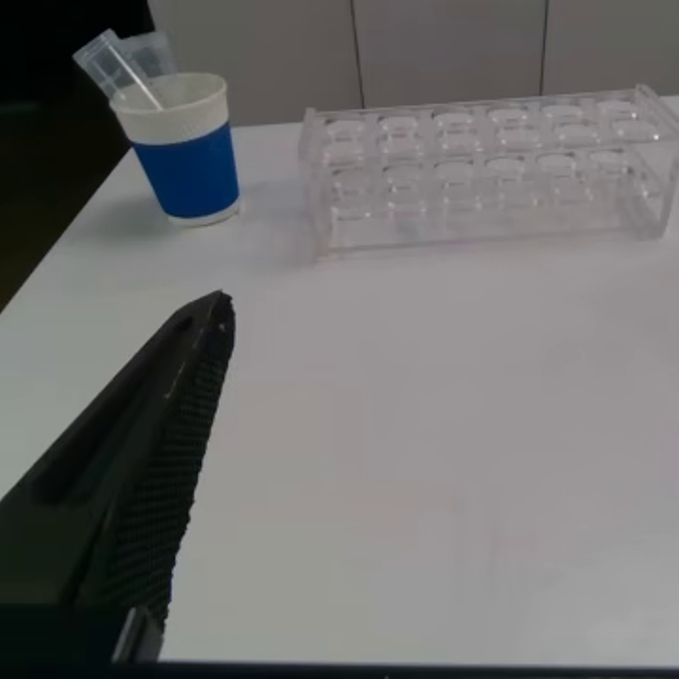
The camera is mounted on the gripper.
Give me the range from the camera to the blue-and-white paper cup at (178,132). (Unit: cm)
about 40.4 centimetres
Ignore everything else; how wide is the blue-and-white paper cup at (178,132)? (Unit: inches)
about 2.4 inches
